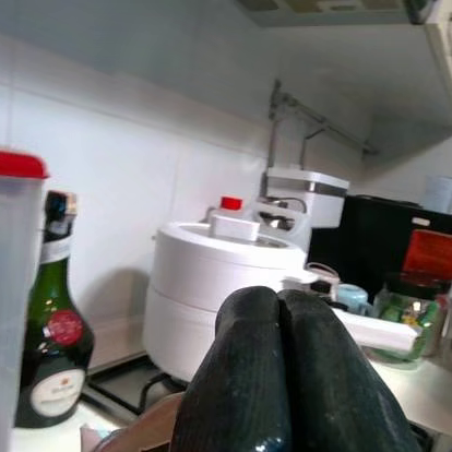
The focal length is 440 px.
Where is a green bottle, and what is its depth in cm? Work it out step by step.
Pixel: (57, 349)
Edge pixels: (49, 424), (75, 194)
Apparent size = √((75 − 49)² + (424 − 194)²) = 231 px
Real size ≈ 22.3 cm
Distance = focal length × real size ÷ apparent size = 440 × 22.3 ÷ 231 = 42.5 cm
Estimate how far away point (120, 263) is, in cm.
62.9
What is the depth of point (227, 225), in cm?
52.3
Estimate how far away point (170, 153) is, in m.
0.67
